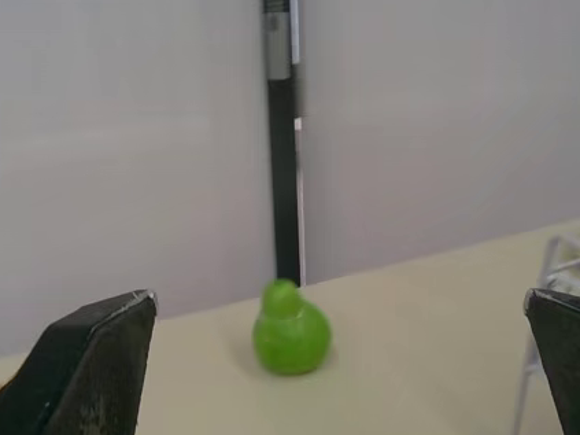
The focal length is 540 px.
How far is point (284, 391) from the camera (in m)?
0.480
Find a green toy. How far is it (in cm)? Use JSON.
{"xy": [290, 332], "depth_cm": 49.0}
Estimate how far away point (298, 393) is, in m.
0.478
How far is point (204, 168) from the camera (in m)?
0.681
